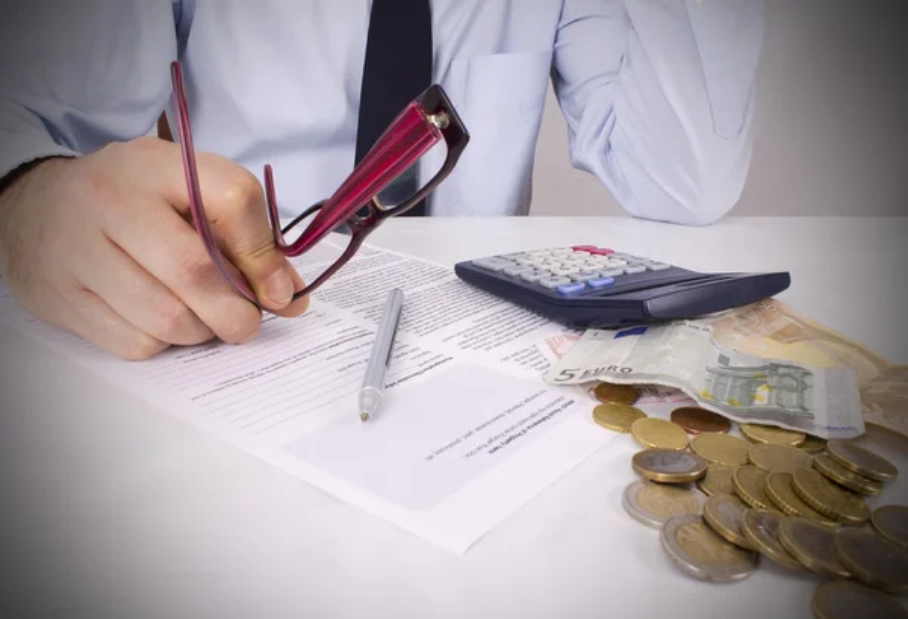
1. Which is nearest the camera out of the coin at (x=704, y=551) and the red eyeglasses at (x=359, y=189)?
Weighing the coin at (x=704, y=551) against the red eyeglasses at (x=359, y=189) for camera distance, the nearer is the coin.
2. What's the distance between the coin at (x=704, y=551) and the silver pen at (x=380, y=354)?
Measured point to point, the coin at (x=704, y=551) and the silver pen at (x=380, y=354) are 0.147 metres apart.
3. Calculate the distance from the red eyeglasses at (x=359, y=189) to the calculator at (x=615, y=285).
The segment joining the red eyeglasses at (x=359, y=189) and the calculator at (x=615, y=285) has a length of 0.158 metres.
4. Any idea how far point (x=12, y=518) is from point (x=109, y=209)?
Point (x=12, y=518) and point (x=109, y=209) are 0.133 metres apart.
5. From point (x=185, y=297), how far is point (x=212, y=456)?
Measured point to point, point (x=185, y=297) and point (x=212, y=456) are 0.087 metres apart.
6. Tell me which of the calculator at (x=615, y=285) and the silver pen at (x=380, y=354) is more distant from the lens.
As for the calculator at (x=615, y=285) and the silver pen at (x=380, y=354), the farther away is the calculator.
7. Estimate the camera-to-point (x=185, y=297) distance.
Point (x=185, y=297) is at a depth of 0.287 metres.
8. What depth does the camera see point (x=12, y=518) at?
Looking through the camera, point (x=12, y=518) is about 0.202 metres away.
